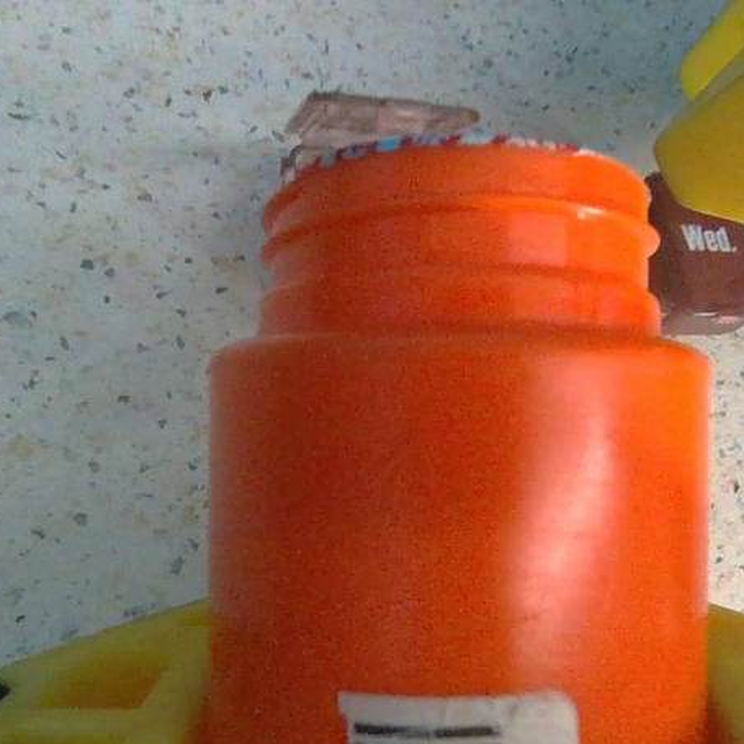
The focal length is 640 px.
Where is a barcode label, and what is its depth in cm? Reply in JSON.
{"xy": [514, 739], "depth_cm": 5.1}
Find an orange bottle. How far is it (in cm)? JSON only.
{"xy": [458, 429], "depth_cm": 5.1}
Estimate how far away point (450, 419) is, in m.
0.051
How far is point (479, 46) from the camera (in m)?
0.184
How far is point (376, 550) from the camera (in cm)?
5.2
